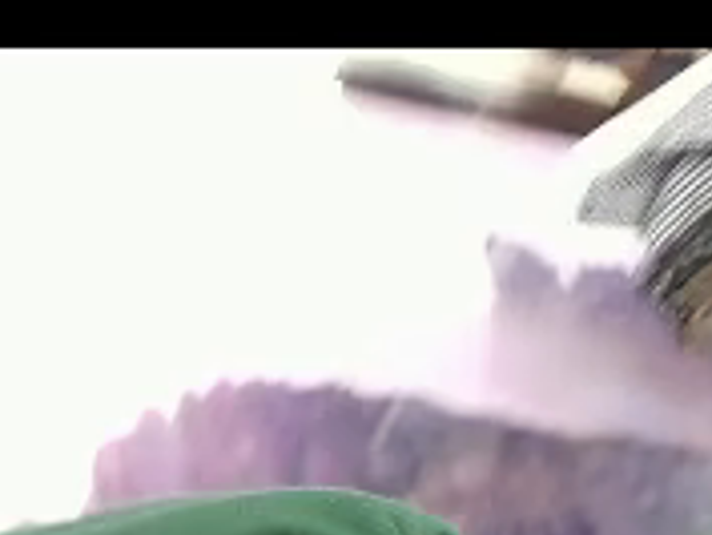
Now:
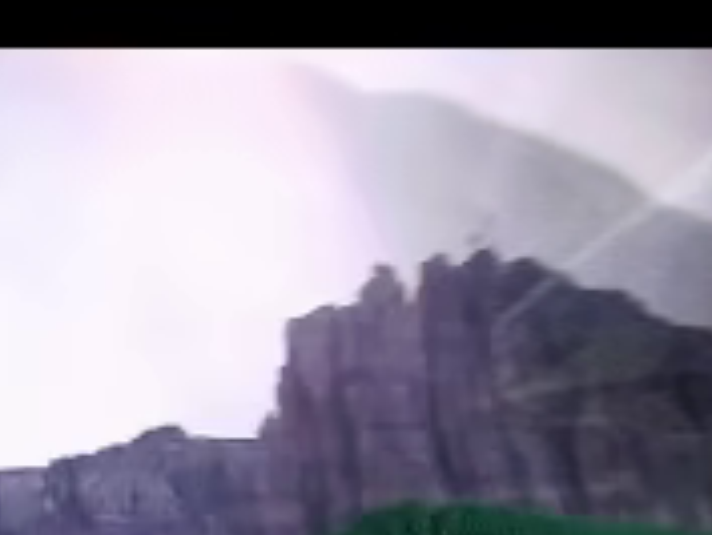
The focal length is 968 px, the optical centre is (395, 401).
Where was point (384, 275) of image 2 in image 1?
[153, 424]
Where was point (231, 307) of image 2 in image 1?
[14, 481]
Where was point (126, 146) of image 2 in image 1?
out of view
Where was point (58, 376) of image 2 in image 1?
out of view
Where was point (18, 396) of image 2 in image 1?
out of view
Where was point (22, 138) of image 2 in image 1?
out of view
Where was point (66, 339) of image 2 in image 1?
out of view
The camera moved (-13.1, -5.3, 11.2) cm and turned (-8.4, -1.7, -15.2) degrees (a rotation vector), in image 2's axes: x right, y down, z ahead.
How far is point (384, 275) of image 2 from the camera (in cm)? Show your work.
Match in image 1: (153, 424)
Lens distortion: small
With the camera's turn undone = (153, 424) rotated by (8.4, 1.7, 15.2) degrees = (202, 222)
Parallax in x = 202 - 384 = -182 px
Pixels from centre = 202 - 395 = -193 px
Depth = (focal length · move right - pixels from centre · move ahead) / parallax = (968 · (-13.1) - (-193) · 11.2) / (-182) = (-12680.8 - (-2161.6)) / (-182) = -10519.2 / (-182) = 57.8 cm
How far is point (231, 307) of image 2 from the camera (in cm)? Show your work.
Match in image 1: (14, 481)
Lens distortion: small
With the camera's turn undone = (14, 481) rotated by (8.4, 1.7, 15.2) degrees = (55, 242)
Parallax in x = 55 - 231 = -176 px
Pixels from centre = 55 - 395 = -340 px
Depth = (focal length · move right - pixels from centre · move ahead) / parallax = (968 · (-13.1) - (-340) · 11.2) / (-176) = (-12680.8 - (-3808)) / (-176) = -8872.8 / (-176) = 50.4 cm
